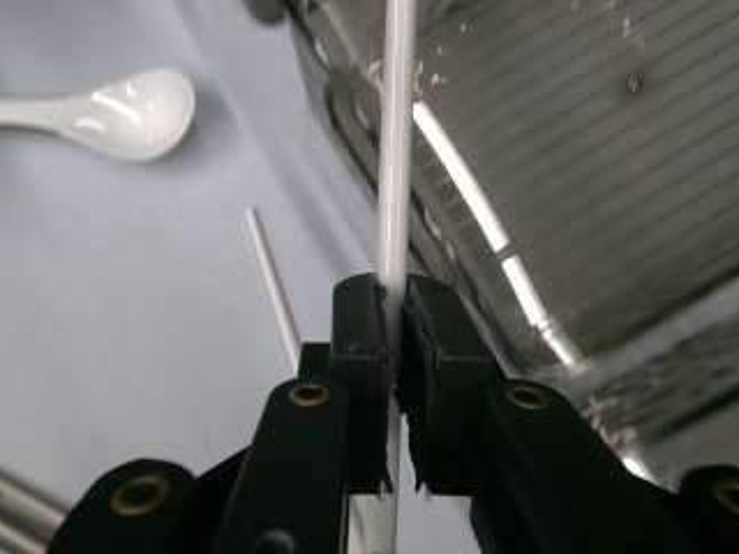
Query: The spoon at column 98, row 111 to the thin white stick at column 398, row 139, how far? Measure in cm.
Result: Approx. 19.4 centimetres.
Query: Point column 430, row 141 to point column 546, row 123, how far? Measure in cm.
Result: Approx. 5.2 centimetres.
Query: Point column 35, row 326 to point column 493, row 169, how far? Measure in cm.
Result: Approx. 21.6 centimetres.
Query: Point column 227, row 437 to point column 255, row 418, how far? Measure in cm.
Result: Approx. 1.4 centimetres.
